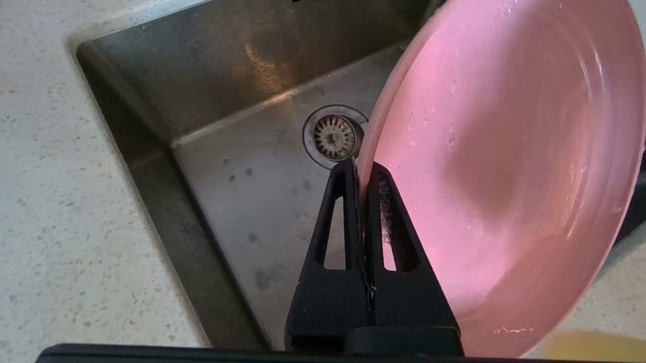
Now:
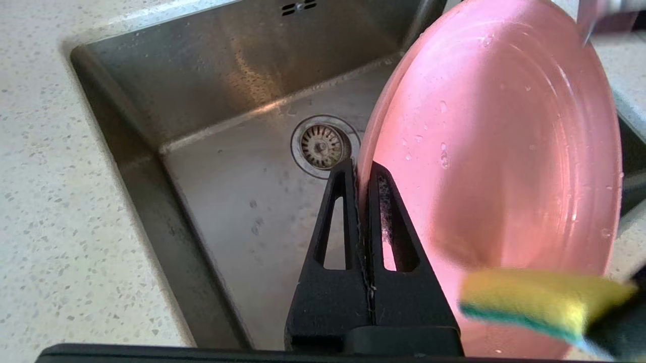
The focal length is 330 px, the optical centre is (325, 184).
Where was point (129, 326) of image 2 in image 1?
[146, 332]
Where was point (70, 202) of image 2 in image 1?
[82, 206]
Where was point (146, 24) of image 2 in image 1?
[152, 17]
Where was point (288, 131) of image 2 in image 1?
[300, 122]
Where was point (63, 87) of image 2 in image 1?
[70, 86]
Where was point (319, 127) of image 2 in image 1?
[331, 117]
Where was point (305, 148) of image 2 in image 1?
[317, 139]
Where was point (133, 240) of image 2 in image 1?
[146, 244]
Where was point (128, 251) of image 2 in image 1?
[142, 256]
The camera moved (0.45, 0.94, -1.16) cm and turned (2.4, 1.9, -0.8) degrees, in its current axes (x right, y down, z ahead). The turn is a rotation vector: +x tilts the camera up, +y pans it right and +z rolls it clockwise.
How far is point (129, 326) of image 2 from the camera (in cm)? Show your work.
Match in image 1: (146, 332)
Lens distortion: small
Without the rotation = (146, 332) rotated by (-2.4, -1.9, 0.8) degrees = (126, 349)
Parallax in y = 349 − 326 = 23 px
Pixels from centre = 349 − 184 = 165 px
Depth = (focal length × move down − pixels from centre × move ahead) ÷ parallax = (330 × 0.94 − 165 × (-1.16)) ÷ 23 = (310.2 − (-191.4)) ÷ 23 = 501.6 ÷ 23 = 21.8 cm
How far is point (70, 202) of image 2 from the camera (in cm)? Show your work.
Match in image 1: (82, 206)
Lens distortion: small
Without the rotation = (82, 206) rotated by (-2.4, -1.9, 0.8) degrees = (63, 217)
Parallax in y = 217 − 202 = 15 px
Pixels from centre = 217 − 184 = 33 px
Depth = (focal length × move down − pixels from centre × move ahead) ÷ parallax = (330 × 0.94 − 33 × (-1.16)) ÷ 15 = (310.2 − (-38.28)) ÷ 15 = 348.48 ÷ 15 = 23.2 cm
